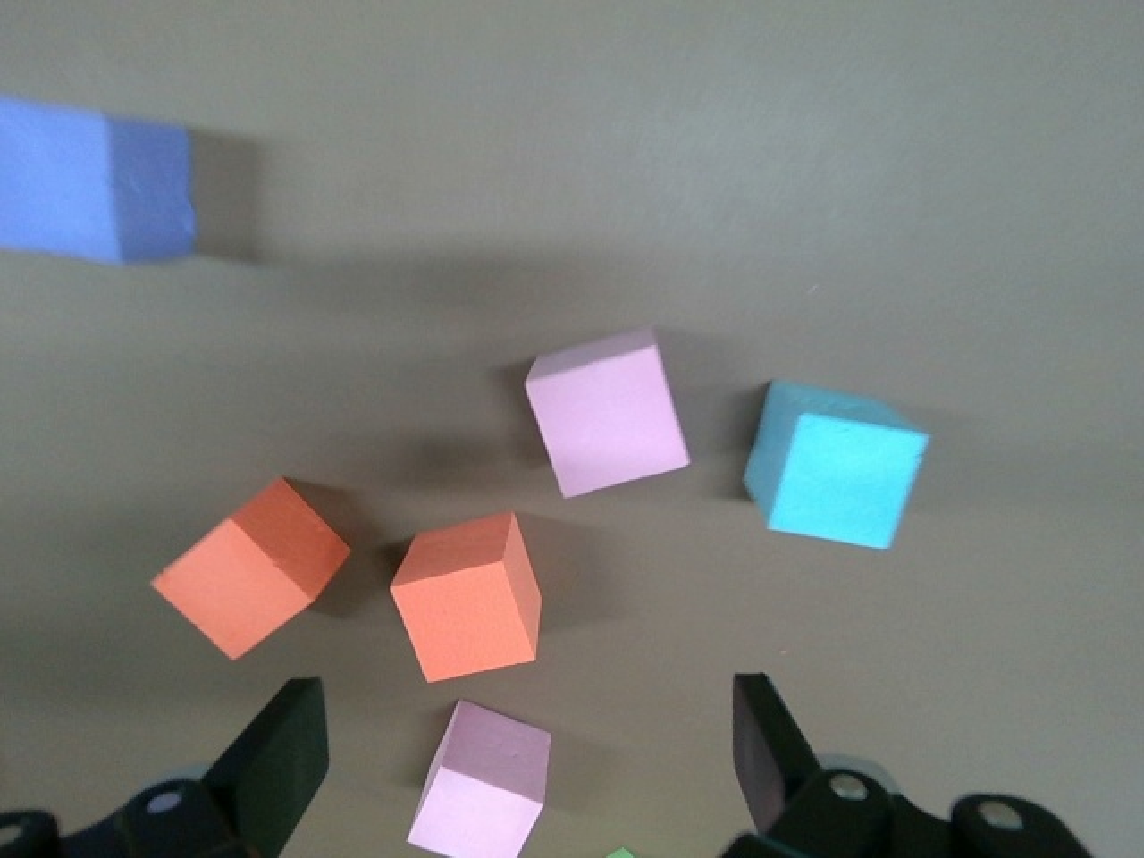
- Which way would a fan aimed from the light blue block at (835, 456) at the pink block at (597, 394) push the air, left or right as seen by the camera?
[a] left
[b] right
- a
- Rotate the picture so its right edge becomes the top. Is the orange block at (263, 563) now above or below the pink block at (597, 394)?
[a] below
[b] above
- a
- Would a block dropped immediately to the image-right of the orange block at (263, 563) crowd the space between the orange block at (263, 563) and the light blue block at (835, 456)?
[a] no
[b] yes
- b
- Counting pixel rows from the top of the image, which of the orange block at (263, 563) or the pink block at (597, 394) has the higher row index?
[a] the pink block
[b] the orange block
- b
